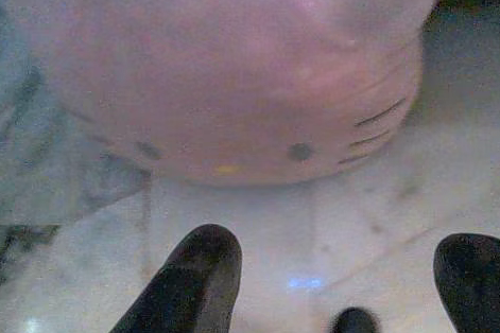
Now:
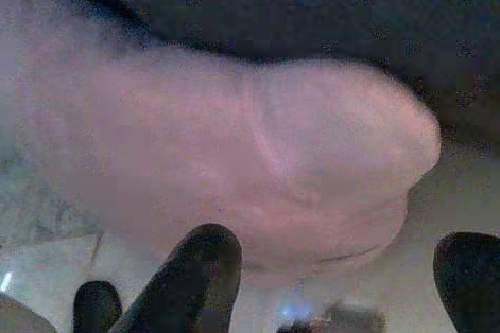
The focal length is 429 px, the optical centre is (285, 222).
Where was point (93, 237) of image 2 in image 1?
[142, 194]
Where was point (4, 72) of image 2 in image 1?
[69, 10]
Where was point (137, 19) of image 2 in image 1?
out of view
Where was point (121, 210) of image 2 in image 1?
[185, 121]
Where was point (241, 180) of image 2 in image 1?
[295, 43]
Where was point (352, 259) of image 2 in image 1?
[388, 122]
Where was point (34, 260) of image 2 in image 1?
[93, 229]
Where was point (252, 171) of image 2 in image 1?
[303, 30]
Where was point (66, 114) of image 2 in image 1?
[132, 30]
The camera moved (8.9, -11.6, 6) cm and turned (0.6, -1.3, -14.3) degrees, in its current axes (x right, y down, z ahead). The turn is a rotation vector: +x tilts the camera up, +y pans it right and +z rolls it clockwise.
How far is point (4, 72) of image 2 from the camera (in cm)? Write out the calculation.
Match in image 1: (69, 10)
Lens distortion: small
Without the rotation = (69, 10) rotated by (-0.6, 1.3, 14.3) degrees = (139, -27)
Disparity in x = 139 - 4 = 135 px
Pixels from centre = 139 - 285 = -146 px
Depth = (focal length * move right - pixels from centre * move ahead) / disparity = (429 * 8.9 - (-146) * 6) / 135 = (3818.1 - (-876)) / 135 = 4694.1 / 135 = 34.8 cm
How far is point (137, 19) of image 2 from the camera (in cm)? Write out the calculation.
Match in image 1: out of view, so can't triangulate
Depth by eye: about 34.2 cm
